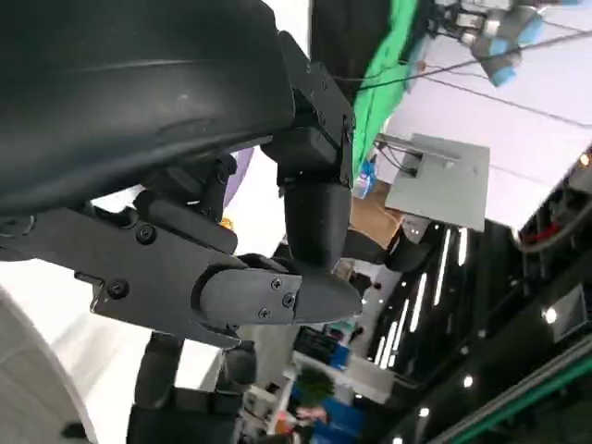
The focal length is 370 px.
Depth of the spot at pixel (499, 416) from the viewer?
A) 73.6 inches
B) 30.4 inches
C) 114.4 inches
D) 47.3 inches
C
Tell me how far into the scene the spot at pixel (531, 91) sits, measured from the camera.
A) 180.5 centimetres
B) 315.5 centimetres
A
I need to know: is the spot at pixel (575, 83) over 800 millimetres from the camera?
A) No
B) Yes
B
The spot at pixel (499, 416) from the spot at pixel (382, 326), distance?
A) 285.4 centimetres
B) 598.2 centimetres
A
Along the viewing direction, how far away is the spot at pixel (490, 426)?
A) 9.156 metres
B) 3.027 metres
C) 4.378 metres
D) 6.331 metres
B
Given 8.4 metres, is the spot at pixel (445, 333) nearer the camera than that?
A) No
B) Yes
B
